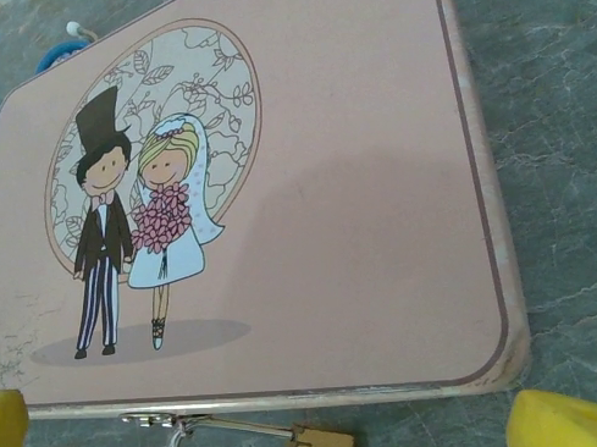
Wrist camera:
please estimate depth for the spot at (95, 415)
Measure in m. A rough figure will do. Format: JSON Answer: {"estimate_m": 0.17}
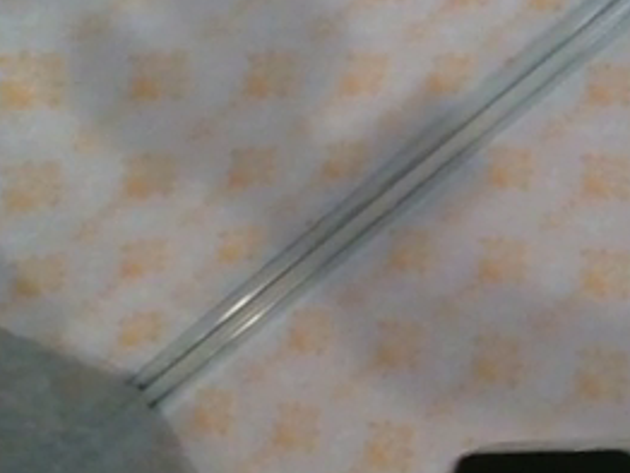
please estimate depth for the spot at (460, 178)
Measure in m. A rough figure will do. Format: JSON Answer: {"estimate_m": 0.90}
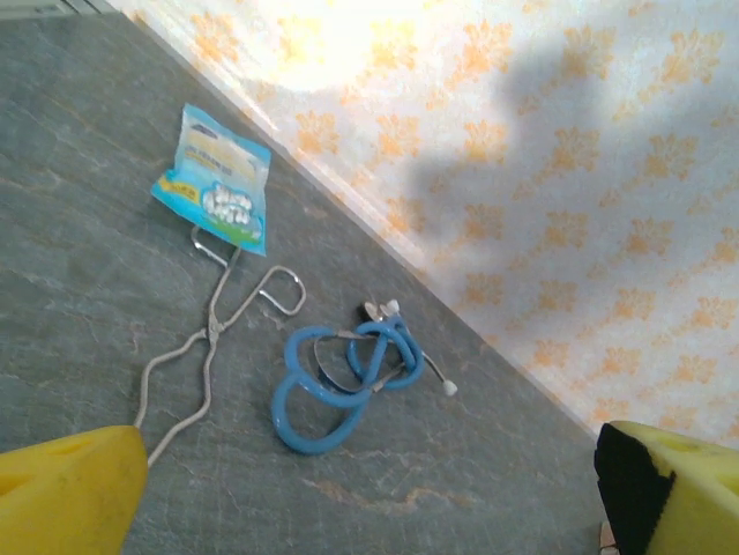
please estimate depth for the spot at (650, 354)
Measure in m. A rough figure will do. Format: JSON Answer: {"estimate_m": 0.60}
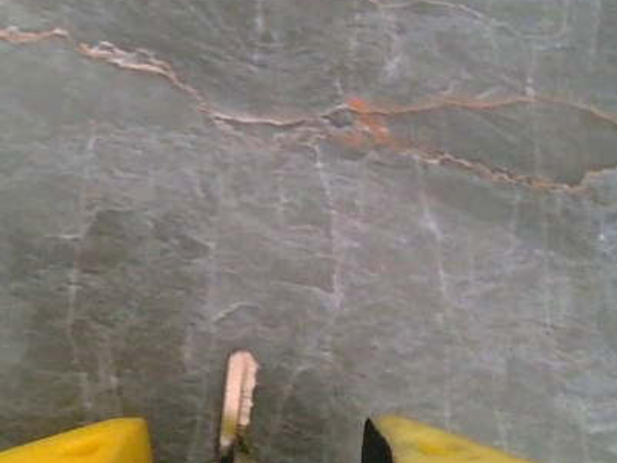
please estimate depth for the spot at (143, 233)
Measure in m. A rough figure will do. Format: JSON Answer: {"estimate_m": 0.10}
